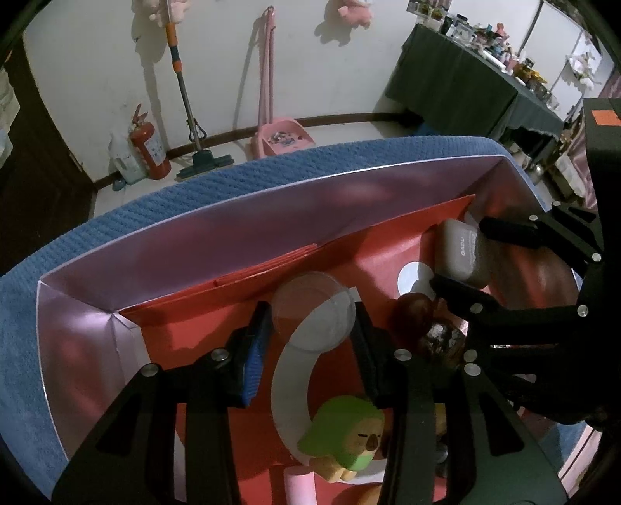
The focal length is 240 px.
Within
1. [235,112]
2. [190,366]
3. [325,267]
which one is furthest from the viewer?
[235,112]

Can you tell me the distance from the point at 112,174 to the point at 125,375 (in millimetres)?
1349

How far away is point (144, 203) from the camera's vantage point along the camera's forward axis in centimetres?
15.6

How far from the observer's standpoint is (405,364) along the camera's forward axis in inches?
2.71

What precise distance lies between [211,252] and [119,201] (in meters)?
1.271

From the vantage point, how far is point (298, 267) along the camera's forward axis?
5.00 inches

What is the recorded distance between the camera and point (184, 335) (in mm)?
119

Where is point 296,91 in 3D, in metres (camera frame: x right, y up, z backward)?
(-0.059, 0.789, -1.023)

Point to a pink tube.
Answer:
(298, 486)

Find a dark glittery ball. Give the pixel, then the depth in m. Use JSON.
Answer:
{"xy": [442, 340], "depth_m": 0.109}

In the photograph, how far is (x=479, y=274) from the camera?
0.437ft

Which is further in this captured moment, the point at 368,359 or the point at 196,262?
the point at 196,262

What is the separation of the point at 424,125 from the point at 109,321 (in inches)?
57.80

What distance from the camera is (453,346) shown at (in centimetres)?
10.7

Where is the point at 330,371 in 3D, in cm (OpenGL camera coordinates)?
(1.2, -6.9, -12.2)

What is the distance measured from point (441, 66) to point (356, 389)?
131.8 cm

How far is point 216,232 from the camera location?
94 mm

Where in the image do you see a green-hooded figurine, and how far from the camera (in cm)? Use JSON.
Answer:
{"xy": [344, 435], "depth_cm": 7.9}

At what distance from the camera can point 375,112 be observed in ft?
4.339

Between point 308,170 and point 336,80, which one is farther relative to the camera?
point 336,80

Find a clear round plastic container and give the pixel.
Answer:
(313, 313)
